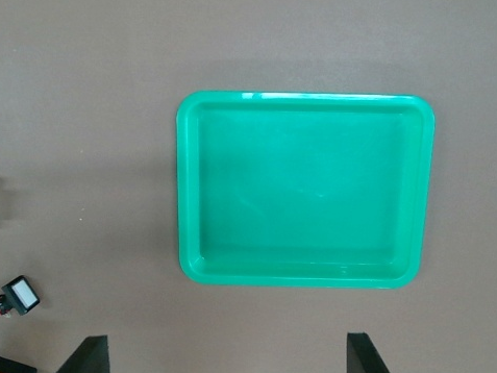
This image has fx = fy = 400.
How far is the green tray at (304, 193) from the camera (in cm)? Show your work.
True span ≈ 33.5 cm
Edges: (176, 186), (427, 193)
Span in the image = √((427 − 176)² + (193 − 186)²) = 251 px
Distance = focal length × true span / span in the image = 400 × 33.5 / 251 = 53.4 cm
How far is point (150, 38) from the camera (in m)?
0.53
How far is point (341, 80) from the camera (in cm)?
53.0
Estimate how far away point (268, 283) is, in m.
0.56
